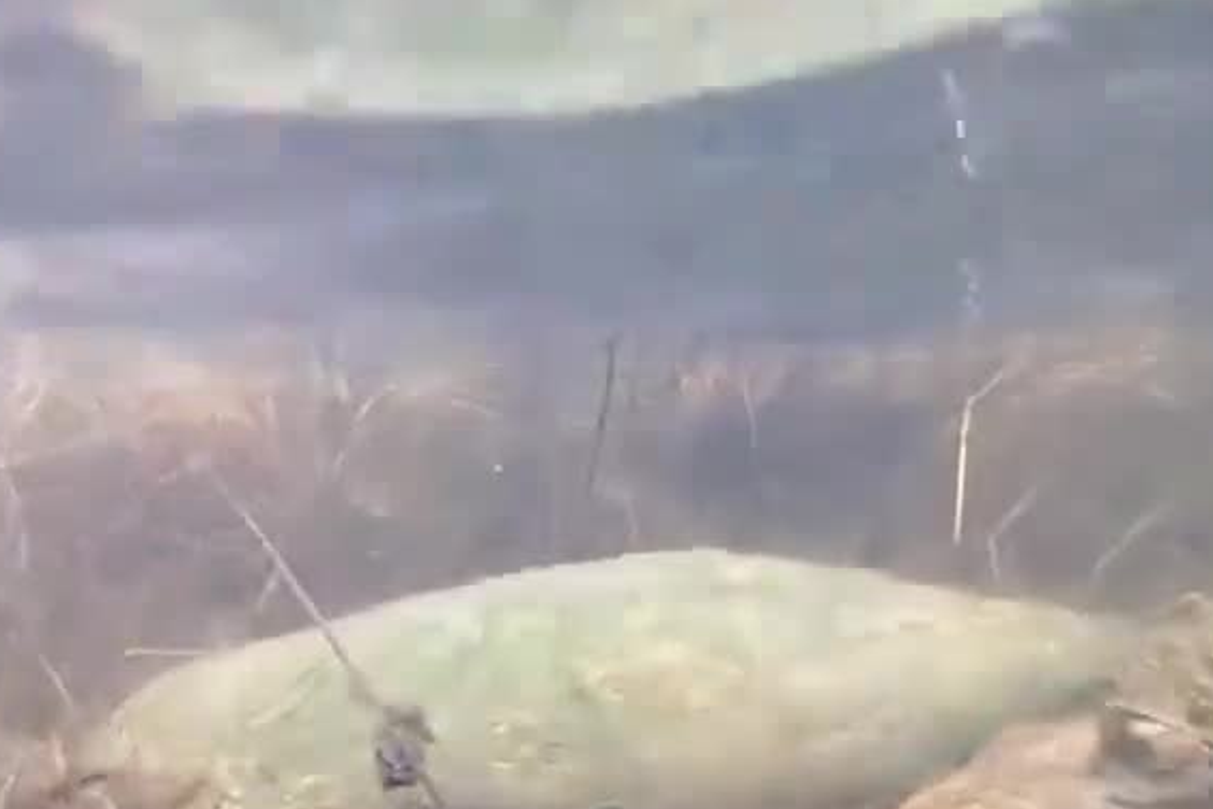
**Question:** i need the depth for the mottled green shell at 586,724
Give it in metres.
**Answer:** ~0.763 metres

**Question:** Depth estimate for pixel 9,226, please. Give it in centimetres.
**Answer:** ~89.7 centimetres

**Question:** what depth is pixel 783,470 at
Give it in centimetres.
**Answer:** ~89.3 centimetres

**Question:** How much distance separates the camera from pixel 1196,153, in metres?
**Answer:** ~0.871 metres

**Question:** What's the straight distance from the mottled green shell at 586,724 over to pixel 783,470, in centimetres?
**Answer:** ~17.5 centimetres

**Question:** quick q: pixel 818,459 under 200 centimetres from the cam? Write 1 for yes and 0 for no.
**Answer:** 1

